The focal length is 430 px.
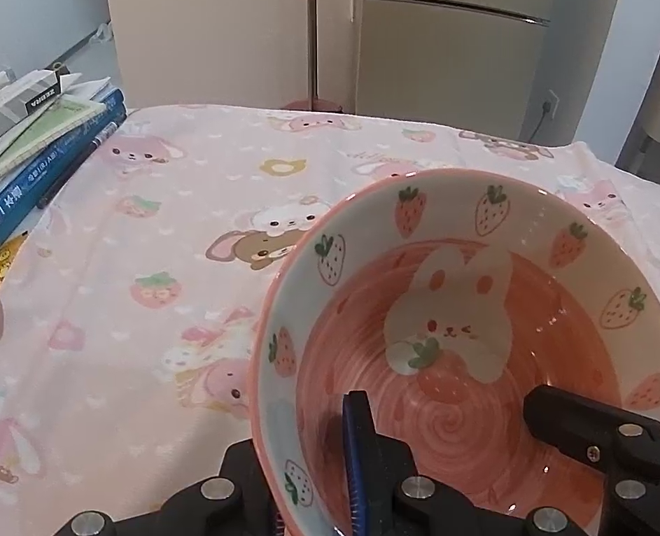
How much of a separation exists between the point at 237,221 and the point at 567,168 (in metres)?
0.306

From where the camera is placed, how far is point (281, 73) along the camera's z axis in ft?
4.980

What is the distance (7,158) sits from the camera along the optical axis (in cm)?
26.4

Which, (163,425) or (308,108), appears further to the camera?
(308,108)

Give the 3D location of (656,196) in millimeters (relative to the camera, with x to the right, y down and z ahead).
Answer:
(340, -80, 349)

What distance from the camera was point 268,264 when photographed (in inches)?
10.05

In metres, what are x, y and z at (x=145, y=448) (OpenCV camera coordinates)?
(-0.084, 0.082, 0.171)

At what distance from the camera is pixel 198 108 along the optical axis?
1.258ft

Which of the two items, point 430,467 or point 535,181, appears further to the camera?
point 535,181

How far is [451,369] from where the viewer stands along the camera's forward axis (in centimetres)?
14.2

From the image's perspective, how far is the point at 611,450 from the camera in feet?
0.281

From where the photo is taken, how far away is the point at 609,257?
4.50 inches

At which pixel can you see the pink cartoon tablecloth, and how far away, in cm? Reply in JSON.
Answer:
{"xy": [123, 312], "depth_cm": 22.4}

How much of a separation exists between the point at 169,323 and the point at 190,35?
5.106 feet

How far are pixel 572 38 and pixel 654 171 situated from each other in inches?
42.56

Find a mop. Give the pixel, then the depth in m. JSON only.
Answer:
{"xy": [312, 11], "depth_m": 1.152}

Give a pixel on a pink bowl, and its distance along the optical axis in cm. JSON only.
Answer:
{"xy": [466, 382], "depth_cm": 14.1}

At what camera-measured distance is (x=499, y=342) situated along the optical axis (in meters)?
0.144

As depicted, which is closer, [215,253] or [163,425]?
[163,425]

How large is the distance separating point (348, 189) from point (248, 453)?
244 millimetres
